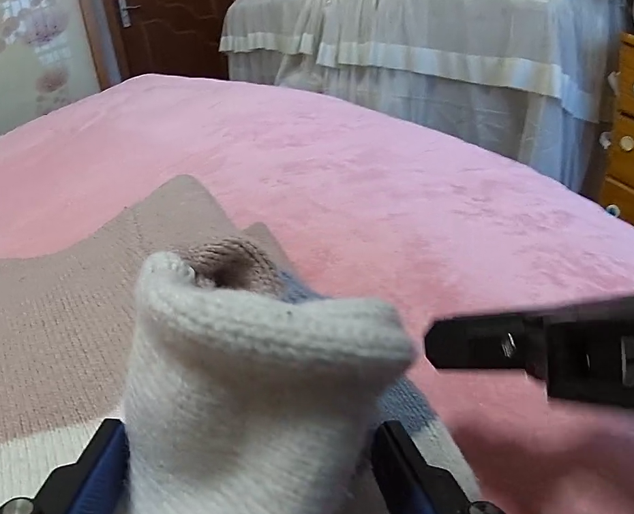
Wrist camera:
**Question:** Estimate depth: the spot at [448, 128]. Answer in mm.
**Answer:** 1058 millimeters from the camera.

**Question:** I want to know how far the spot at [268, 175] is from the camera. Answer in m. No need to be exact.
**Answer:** It's about 0.39 meters away.

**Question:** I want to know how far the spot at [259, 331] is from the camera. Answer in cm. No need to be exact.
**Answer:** Roughly 7 centimeters.

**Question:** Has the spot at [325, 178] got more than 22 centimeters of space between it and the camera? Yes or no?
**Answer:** Yes.

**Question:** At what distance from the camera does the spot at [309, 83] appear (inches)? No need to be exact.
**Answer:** 53 inches or so.

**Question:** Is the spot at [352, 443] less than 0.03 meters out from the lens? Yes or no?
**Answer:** No.

